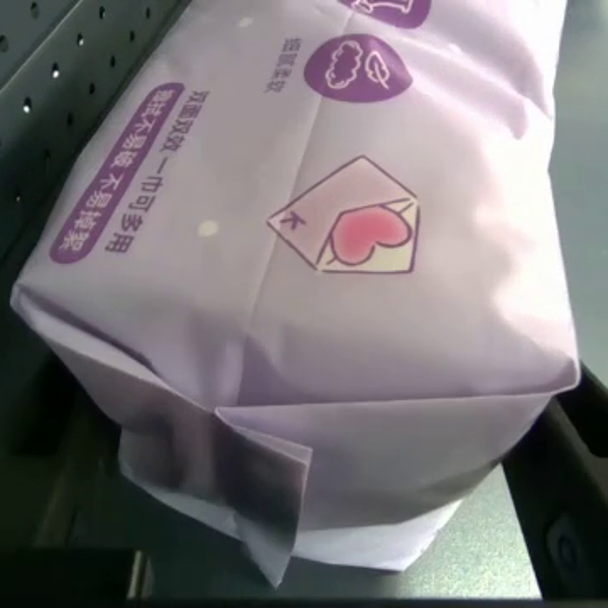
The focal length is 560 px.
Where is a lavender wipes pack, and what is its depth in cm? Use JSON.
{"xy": [291, 287], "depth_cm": 7.8}
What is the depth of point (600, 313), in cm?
18.8
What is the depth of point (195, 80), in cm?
11.0
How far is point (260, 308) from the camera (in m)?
0.077
